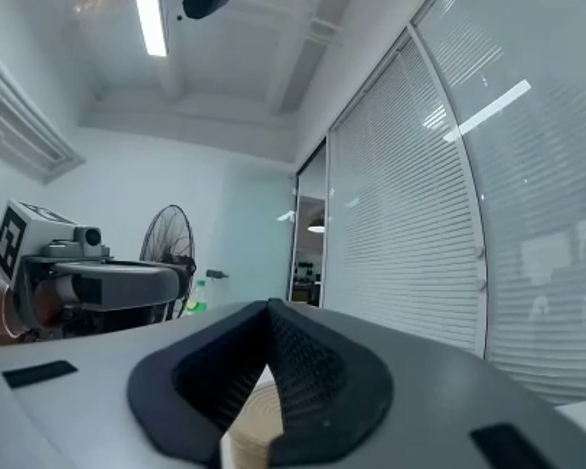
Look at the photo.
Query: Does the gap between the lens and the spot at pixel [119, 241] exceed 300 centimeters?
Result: no
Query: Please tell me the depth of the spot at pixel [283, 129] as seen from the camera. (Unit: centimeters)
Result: The spot at pixel [283, 129] sits about 277.5 centimeters away.
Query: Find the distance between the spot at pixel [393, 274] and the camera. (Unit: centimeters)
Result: Looks like 97.0 centimeters.
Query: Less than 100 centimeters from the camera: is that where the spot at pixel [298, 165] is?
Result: no
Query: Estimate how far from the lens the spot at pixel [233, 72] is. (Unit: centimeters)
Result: The depth is 223.3 centimeters.
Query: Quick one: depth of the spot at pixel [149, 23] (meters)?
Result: 1.003 meters.
